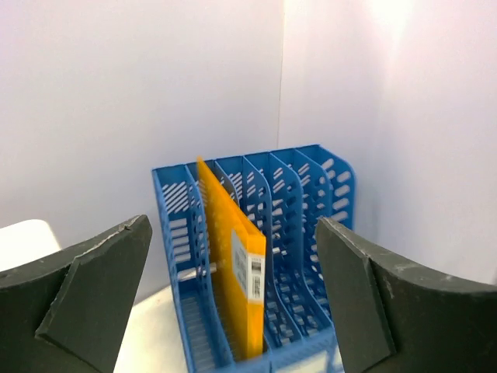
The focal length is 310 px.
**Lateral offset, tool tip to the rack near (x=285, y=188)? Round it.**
Probably 8 cm right.

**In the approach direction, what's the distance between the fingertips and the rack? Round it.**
Something like 25 cm.

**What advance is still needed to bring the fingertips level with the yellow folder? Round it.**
I'd say 9 cm.

